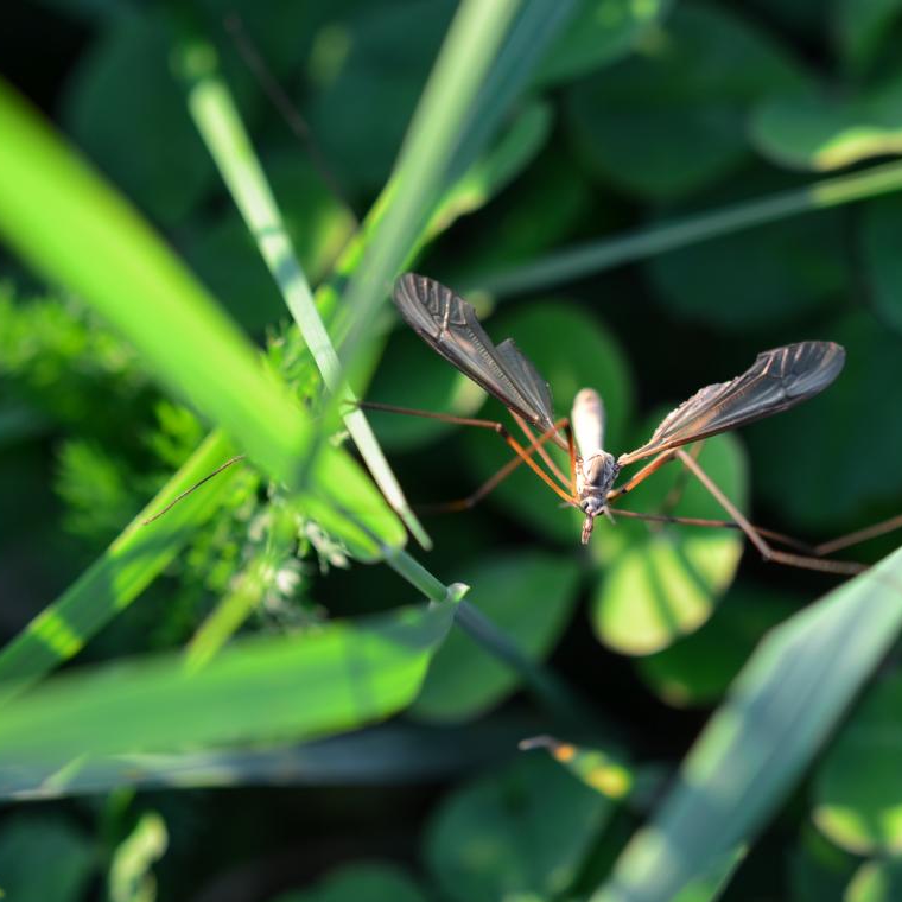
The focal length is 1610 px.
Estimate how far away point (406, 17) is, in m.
0.146
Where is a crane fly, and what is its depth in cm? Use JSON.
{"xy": [588, 425], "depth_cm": 12.7}
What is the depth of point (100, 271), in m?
0.078
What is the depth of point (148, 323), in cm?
8.0
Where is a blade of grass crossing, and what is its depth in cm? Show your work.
Location: (280, 251)
Opposite edges: (184, 45), (420, 544)
Size in pixels = √((420 - 184)² + (544 - 45)²) = 552 px
Real size ≈ 4.4 cm
Distance = focal length × real size / size in pixels = 1610 × 4.4 / 552 = 12.8 cm
